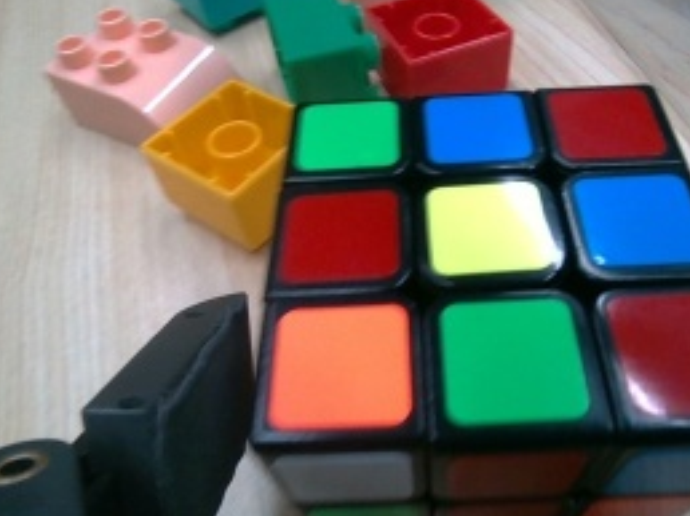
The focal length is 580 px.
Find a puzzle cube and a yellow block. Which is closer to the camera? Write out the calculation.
Puzzle cube: pixel (490, 274), depth ≈ 6.8 cm
Yellow block: pixel (223, 159), depth ≈ 13.5 cm
Depths: 6.8 < 13.5
Closer: puzzle cube
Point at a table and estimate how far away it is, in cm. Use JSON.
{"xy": [36, 287], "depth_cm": 14.3}
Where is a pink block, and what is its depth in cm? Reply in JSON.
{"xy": [121, 73], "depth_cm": 15.7}
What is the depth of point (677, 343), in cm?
6.2
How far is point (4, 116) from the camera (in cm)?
18.4
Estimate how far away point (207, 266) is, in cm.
14.4
